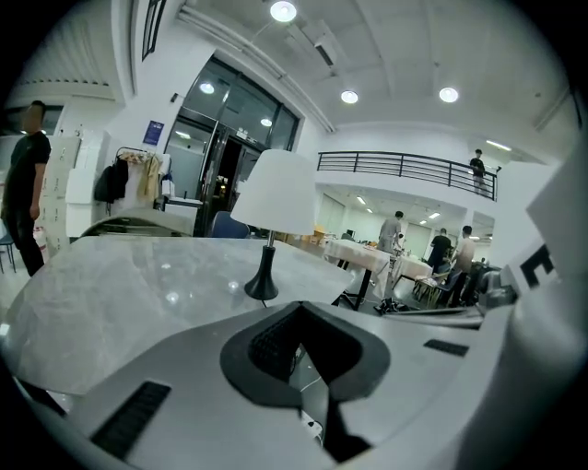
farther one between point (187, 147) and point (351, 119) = point (351, 119)
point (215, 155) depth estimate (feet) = 8.4
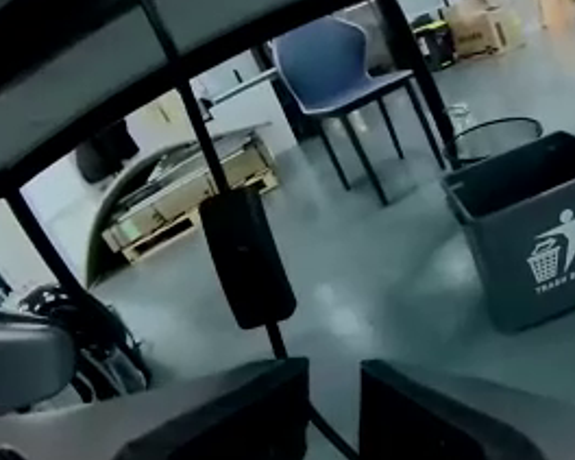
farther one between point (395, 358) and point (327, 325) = point (327, 325)
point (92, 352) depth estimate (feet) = 2.7
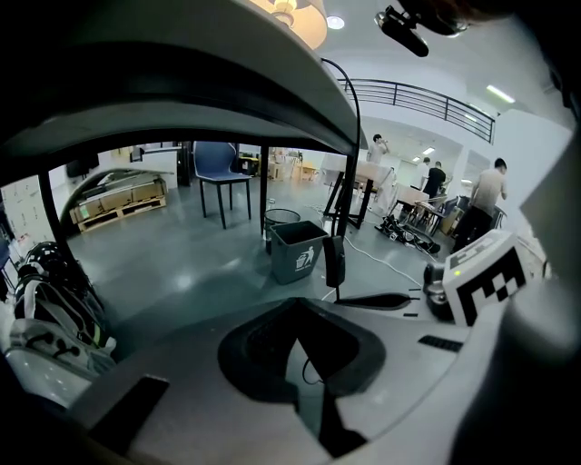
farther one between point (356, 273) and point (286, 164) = point (286, 164)
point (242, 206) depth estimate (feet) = 5.3
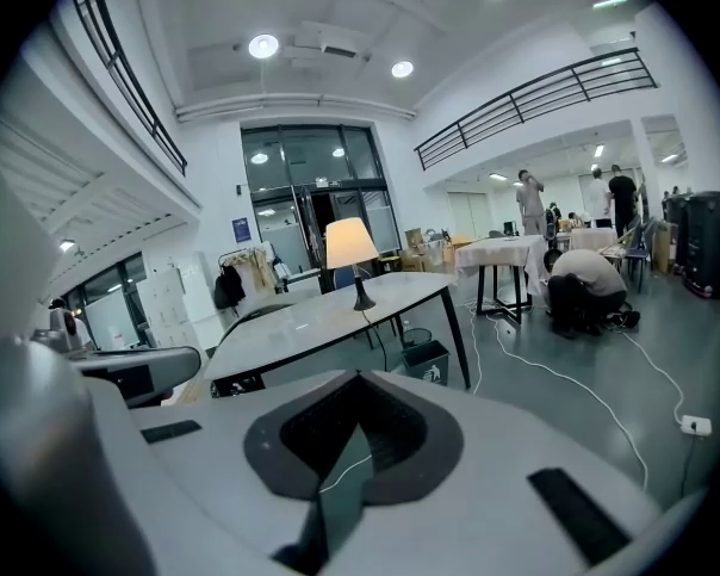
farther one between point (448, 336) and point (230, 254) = point (230, 254)
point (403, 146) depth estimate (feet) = 13.8
